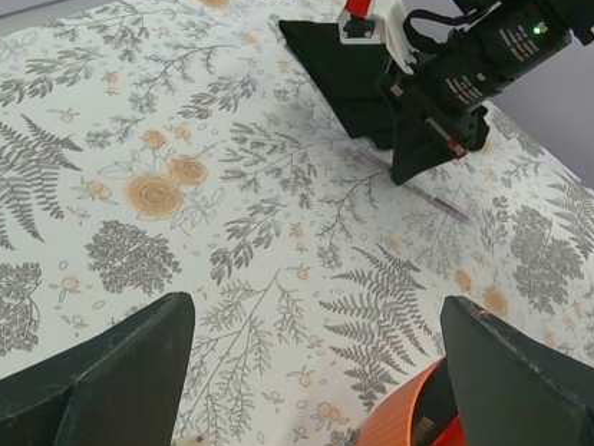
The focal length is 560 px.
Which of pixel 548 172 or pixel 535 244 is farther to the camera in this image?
pixel 548 172

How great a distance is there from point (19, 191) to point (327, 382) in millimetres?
247

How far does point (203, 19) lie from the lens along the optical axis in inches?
22.94

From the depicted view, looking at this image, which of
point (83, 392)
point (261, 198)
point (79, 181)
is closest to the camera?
point (83, 392)

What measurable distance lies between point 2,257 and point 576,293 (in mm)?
544

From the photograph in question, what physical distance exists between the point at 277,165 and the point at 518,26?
225 millimetres

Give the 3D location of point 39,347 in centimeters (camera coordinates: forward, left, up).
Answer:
(32.8, 14.8, -7.2)

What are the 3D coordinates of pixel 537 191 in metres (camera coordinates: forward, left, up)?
(0.684, -0.298, 0.039)

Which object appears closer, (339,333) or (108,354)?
(108,354)

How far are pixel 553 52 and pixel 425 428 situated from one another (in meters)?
0.294

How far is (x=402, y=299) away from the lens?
47.6cm

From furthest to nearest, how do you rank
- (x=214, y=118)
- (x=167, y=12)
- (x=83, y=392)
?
(x=167, y=12) > (x=214, y=118) > (x=83, y=392)

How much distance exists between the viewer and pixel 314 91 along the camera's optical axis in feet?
1.957

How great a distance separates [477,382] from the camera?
0.116 meters

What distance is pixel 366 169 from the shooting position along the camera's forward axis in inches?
21.95

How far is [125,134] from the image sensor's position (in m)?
0.450

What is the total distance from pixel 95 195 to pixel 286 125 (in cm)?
20.5

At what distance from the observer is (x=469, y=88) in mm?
455

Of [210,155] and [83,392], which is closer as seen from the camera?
[83,392]

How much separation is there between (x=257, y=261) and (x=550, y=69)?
0.542 meters

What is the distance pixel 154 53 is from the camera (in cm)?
52.1

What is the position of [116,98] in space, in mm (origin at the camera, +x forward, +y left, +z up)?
(469, 147, 102)

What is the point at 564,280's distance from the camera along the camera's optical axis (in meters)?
0.598
